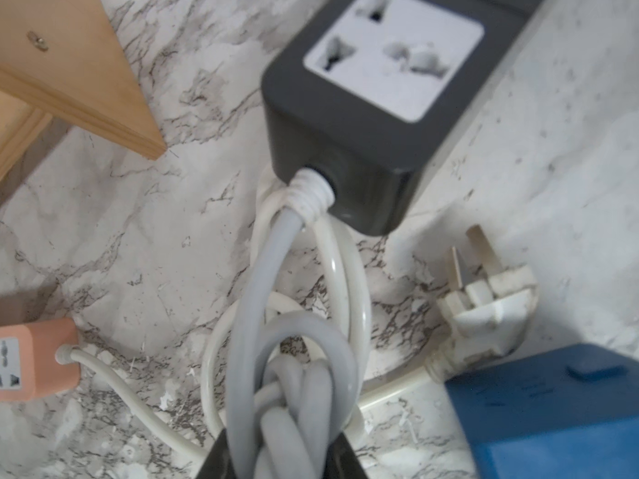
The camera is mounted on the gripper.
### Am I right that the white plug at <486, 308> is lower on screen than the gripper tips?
no

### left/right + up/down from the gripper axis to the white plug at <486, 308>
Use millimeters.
right 81 millimeters / up 22 millimeters

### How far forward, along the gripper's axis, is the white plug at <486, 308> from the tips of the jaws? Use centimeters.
3.8 centimeters

